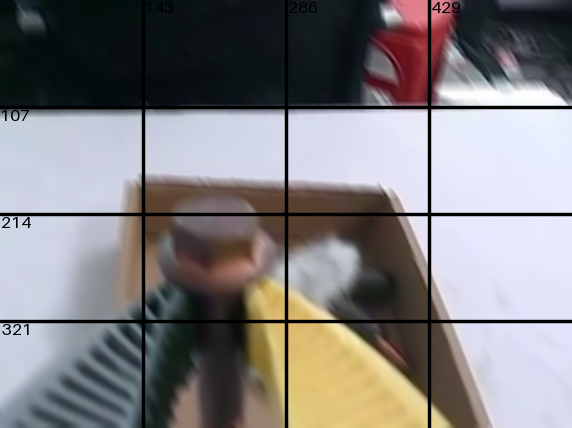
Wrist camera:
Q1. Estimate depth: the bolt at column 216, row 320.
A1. I'd estimate 12.5 cm.

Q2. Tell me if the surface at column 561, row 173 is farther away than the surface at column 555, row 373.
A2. Yes

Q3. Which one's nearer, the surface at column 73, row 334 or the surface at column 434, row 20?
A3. The surface at column 73, row 334, by the look of it.

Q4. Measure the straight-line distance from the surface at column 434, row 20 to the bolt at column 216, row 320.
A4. The distance is about 123.9 cm.

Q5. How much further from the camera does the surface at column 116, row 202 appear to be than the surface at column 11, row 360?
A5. 9.3 cm, approximately.

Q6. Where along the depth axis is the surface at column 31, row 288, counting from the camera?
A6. About 33.7 cm.

